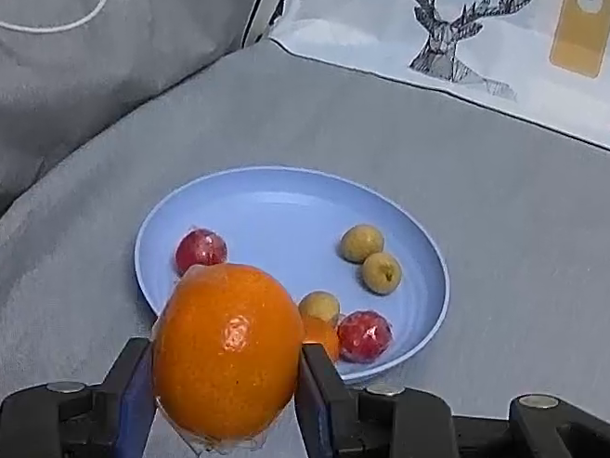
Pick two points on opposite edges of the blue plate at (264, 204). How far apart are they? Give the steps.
Physical size ≈ 20.0 cm
Edges: (149, 211), (445, 313)
Apparent size = √((445 − 149)² + (313 − 211)²) = 313 px
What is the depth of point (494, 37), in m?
0.730
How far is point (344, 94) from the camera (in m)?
0.672
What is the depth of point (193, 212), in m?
0.478
